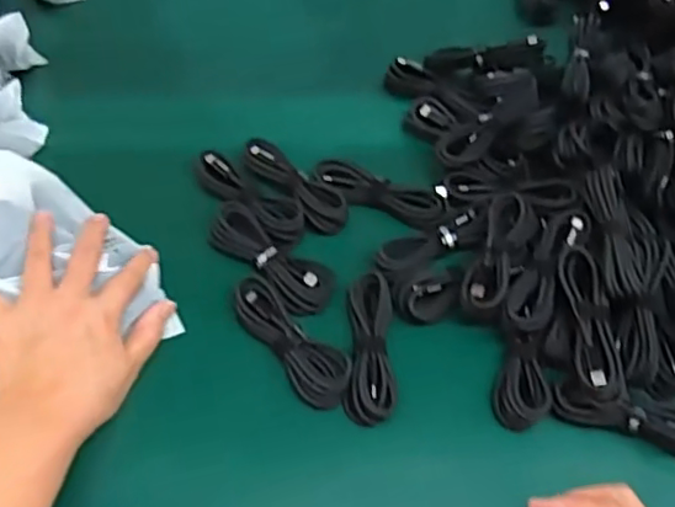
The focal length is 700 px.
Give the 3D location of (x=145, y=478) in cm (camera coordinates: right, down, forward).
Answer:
(-12.8, 15.1, 47.0)

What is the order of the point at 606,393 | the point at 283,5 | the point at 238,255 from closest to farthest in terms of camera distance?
the point at 606,393, the point at 238,255, the point at 283,5

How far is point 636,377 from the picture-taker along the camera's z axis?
1.642 feet

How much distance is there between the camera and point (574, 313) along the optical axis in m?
0.494

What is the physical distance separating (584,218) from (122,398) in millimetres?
361

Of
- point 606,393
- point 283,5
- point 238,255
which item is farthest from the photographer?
point 283,5

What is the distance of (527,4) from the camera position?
2.362 feet

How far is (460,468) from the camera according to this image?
18.62 inches

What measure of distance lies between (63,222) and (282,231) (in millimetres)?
163

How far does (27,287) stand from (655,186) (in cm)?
47.5

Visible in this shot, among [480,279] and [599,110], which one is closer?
[480,279]

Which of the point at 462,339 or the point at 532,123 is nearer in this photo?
the point at 462,339

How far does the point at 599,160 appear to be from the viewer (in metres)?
0.588

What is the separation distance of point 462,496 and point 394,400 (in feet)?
0.250

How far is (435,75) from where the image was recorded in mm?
646

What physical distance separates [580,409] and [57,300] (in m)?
0.360

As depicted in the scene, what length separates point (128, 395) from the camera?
19.25 inches

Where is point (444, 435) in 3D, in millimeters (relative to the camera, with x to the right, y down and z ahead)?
(73, 124, 480)

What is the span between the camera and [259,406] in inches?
19.46

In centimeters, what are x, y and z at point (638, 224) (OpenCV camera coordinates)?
(23.9, -2.3, 55.5)

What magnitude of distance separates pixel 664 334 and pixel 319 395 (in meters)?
0.261

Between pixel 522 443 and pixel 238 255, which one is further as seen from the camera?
pixel 238 255

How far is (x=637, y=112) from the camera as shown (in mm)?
567
